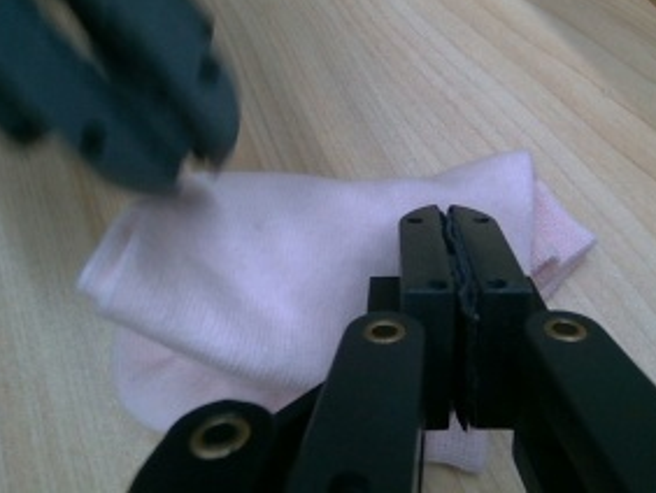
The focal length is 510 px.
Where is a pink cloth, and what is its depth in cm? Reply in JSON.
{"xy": [231, 268], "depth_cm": 9.2}
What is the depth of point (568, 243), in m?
0.127
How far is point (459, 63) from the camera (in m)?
0.163
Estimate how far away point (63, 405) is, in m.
0.110
